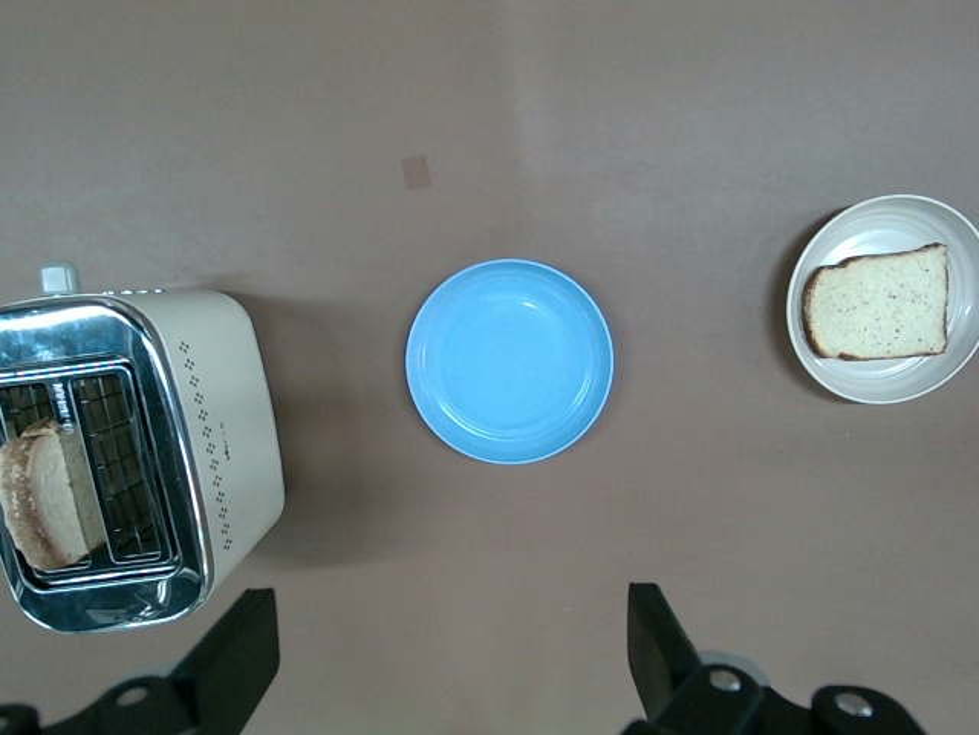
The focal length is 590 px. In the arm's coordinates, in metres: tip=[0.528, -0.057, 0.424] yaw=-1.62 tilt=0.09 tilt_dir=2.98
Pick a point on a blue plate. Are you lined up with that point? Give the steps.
Blue plate: at (510, 360)
Spot straight below the gripper: (488, 360)
Error right in the image ~ 0.022 m
Error up in the image ~ 0.000 m
Image right, in the arm's axes = (cos(yaw), sin(yaw)) = (cos(-1.62), sin(-1.62)) = (-0.049, -0.999)
Image up, in the arm's axes = (-sin(yaw), cos(yaw)) = (0.999, -0.049)
Move = error right * image right + error up * image up = 0.022 * (-0.049, -0.999) + 0.000 * (0.999, -0.049) = (-0.001, -0.022) m
Goal = tip + move = (0.528, -0.057) + (-0.001, -0.022) = (0.527, -0.079) m
Distance to move = sqrt((-0.001)**2 + (-0.022)**2) = 0.022 m
Lined up (within 0.02 m)? 0.022 >= 0.02, so no
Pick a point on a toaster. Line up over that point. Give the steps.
Toaster: at (222, 414)
Spot straight below the gripper: (488, 360)
Error right in the image ~ -0.214 m
Error up in the image ~ -0.022 m
Image right, in the arm's axes = (cos(yaw), sin(yaw)) = (cos(-1.62), sin(-1.62)) = (-0.049, -0.999)
Image up, in the arm's axes = (-sin(yaw), cos(yaw)) = (0.999, -0.049)
Move = error right * image right + error up * image up = -0.214 * (-0.049, -0.999) + (-0.022) * (0.999, -0.049) = (-0.011, 0.215) m
Goal = tip + move = (0.528, -0.057) + (-0.011, 0.215) = (0.517, 0.158) m
Distance to move = sqrt((-0.011)**2 + 0.215**2) = 0.215 m
Lined up before moving (within 0.02 m)? 0.215 >= 0.02, so no
